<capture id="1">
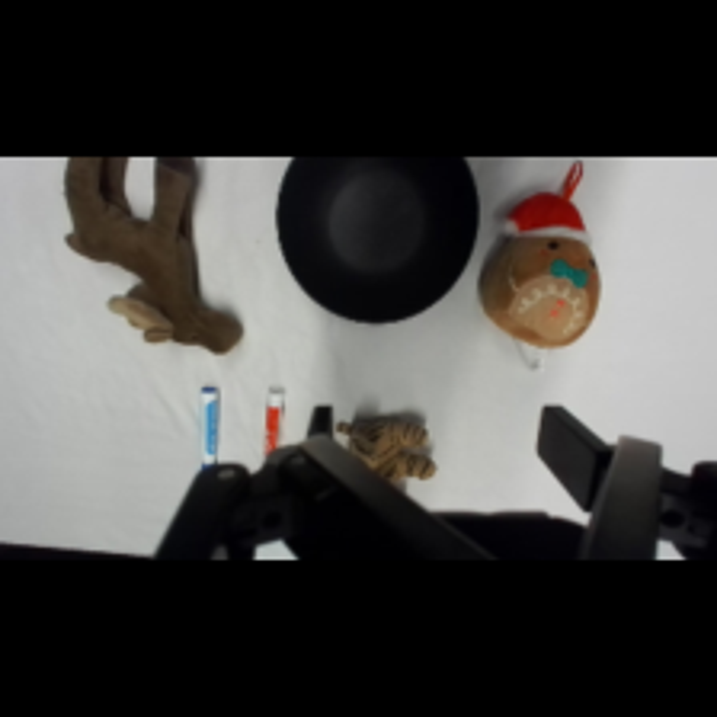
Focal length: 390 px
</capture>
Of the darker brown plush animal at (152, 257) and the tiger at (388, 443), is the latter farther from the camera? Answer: Yep.
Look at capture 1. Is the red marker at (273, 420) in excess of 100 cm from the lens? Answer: Nope.
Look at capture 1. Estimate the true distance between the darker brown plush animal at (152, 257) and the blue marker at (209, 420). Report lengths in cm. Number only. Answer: 19.2
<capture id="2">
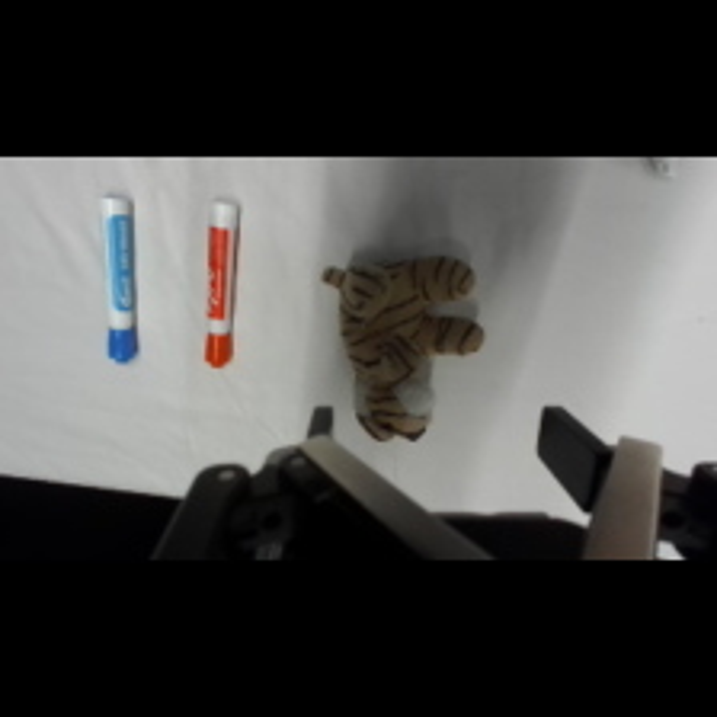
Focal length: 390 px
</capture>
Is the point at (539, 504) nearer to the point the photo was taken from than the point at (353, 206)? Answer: Nope.
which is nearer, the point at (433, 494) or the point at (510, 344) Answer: point at (510, 344)
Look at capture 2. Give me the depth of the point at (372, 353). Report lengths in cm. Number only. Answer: 25.3
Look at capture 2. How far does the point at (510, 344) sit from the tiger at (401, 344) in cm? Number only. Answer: 10.1
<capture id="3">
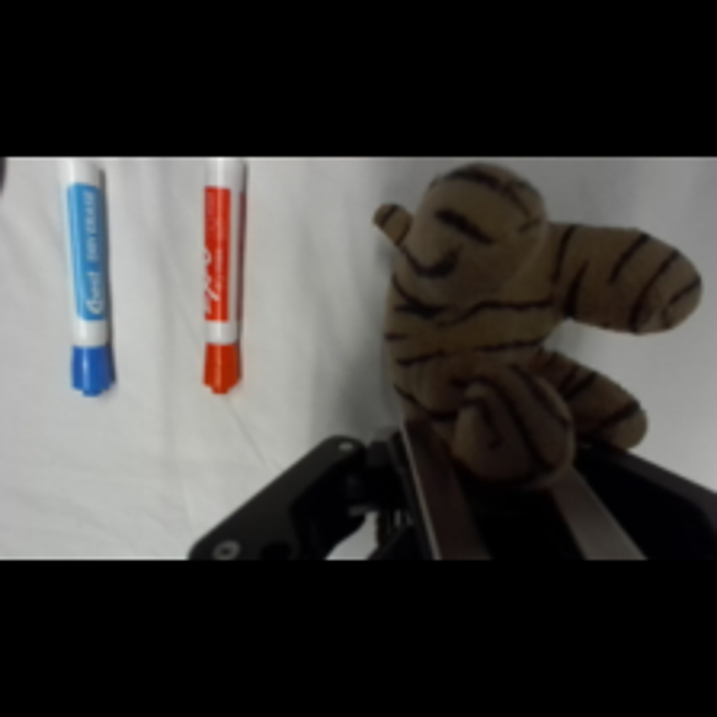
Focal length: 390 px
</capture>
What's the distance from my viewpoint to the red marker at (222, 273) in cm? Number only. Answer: 19.5
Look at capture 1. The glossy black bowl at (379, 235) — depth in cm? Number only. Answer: 39.0
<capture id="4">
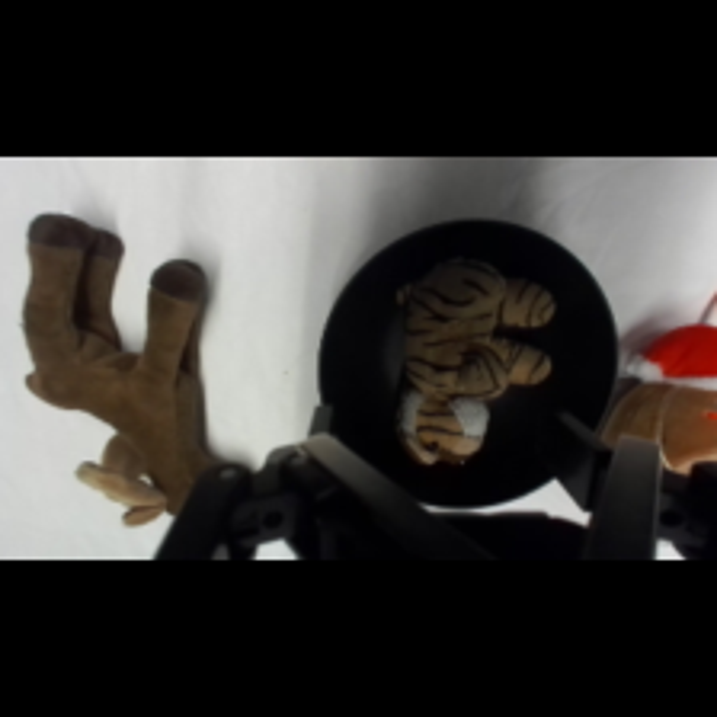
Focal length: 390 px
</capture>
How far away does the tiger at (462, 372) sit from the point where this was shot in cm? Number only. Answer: 21.9
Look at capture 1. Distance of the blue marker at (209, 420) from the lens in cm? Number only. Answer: 45.3
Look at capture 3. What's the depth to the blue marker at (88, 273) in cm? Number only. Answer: 20.2
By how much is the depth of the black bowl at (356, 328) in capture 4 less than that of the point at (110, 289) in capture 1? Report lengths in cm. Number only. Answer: 16.9
